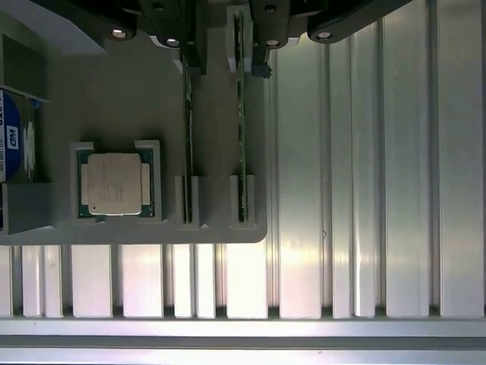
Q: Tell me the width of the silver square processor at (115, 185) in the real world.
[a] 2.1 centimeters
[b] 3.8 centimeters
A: [b] 3.8 centimeters
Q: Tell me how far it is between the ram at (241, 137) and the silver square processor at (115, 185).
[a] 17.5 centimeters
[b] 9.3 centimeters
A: [b] 9.3 centimeters
